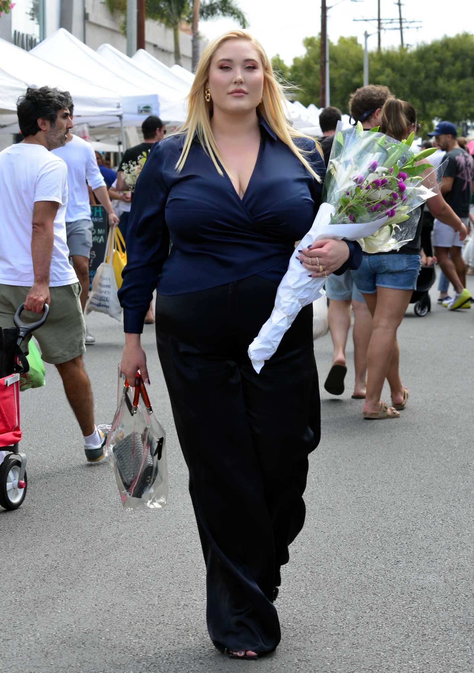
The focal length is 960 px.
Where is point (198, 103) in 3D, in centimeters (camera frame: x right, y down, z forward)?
(-13, -77, 317)

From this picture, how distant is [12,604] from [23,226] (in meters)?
2.18

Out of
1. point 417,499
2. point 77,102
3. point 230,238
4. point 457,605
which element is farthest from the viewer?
point 77,102

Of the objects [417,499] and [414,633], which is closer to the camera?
[414,633]

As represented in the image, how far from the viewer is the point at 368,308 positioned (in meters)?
6.73

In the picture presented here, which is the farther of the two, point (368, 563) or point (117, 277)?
point (117, 277)

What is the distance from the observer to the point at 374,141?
130 inches

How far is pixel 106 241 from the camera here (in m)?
12.4

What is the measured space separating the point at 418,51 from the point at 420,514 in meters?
65.8

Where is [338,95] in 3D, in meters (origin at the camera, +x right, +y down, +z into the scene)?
(7.51, -17.79, 71.12)

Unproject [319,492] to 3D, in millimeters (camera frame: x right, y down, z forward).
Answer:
(434, 823, 5070)

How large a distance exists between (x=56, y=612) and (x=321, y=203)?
1.80 metres

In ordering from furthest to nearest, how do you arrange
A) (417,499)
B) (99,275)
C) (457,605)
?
(99,275) > (417,499) > (457,605)

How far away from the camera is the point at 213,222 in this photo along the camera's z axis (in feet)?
9.89

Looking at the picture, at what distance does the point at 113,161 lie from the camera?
3806cm

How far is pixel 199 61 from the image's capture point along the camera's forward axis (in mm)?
3197

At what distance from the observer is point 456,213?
39.1 feet

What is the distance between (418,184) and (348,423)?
3.40 metres

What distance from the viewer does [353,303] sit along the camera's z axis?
6996 mm

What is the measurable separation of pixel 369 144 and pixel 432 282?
28.1 feet

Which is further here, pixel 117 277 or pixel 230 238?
pixel 117 277

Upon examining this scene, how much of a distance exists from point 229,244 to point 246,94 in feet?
1.58

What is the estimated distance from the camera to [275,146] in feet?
10.4
